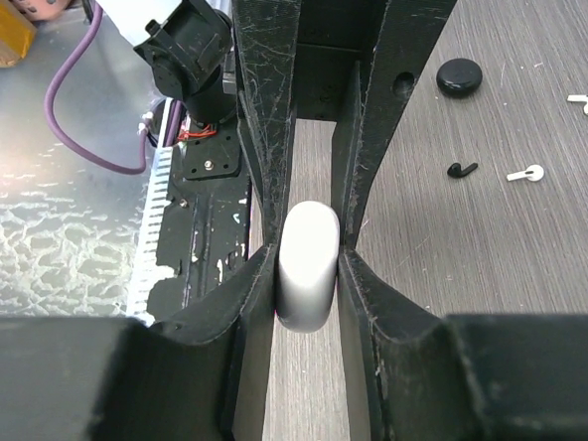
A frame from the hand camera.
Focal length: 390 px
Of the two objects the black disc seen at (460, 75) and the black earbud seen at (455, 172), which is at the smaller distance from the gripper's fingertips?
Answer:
The black earbud.
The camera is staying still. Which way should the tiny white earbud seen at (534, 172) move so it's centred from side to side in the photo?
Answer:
Left.
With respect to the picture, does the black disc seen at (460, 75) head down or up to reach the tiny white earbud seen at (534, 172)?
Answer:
Down.
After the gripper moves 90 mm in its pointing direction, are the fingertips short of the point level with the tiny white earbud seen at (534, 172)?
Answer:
Yes.
